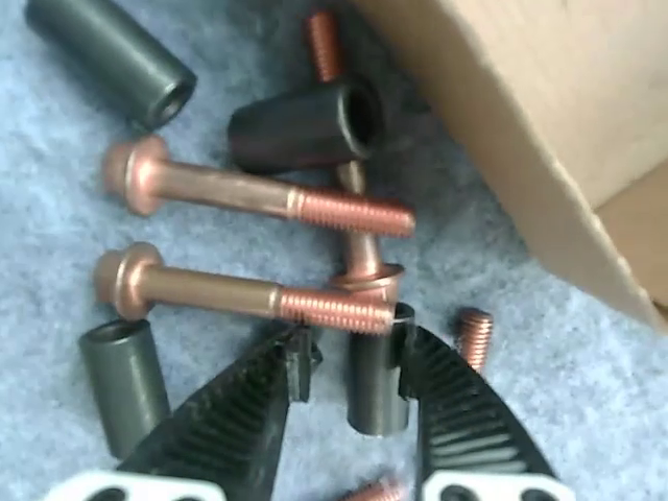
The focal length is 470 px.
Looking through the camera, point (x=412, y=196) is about 0.130 m away.
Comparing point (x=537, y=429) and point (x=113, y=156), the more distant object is point (x=537, y=429).
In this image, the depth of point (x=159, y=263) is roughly 0.124 m.
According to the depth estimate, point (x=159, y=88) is 0.105 m from the camera.
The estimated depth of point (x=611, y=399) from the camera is 0.147 m.
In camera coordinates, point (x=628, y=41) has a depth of 0.122 m.
